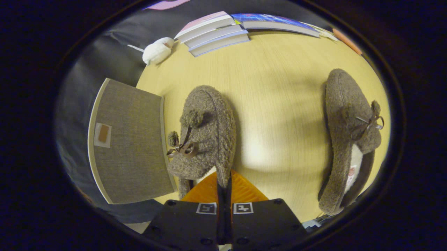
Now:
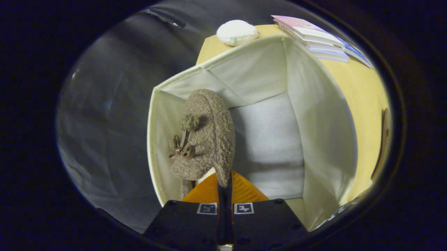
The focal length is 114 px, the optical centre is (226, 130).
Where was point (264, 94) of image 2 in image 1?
hidden
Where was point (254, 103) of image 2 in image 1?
hidden
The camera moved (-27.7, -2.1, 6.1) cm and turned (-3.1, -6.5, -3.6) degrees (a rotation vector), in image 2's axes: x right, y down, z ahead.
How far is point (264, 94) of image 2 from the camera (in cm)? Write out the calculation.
Match in image 1: hidden, so can't triangulate
Estimated depth ≈ 19.5 cm
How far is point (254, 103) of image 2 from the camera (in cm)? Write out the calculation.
Match in image 1: hidden, so can't triangulate
Estimated depth ≈ 22.5 cm
